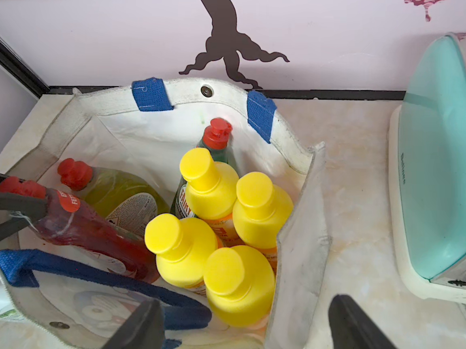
**In which lateral direction, left or right, does the yellow-green bottle at pixel (122, 197) sit relative to the gripper?**
My answer: left.

**Relative to where the hand is now, is the red bottle at pixel (73, 225) left or right?**
Left for the red bottle at pixel (73, 225).

**For this image, determine the depth of the red bottle at pixel (73, 225). Round it.**
26 cm.

**if the hand moves 10 cm straight ahead, does it still fall short of the yellow-green bottle at pixel (122, 197)**
Yes.

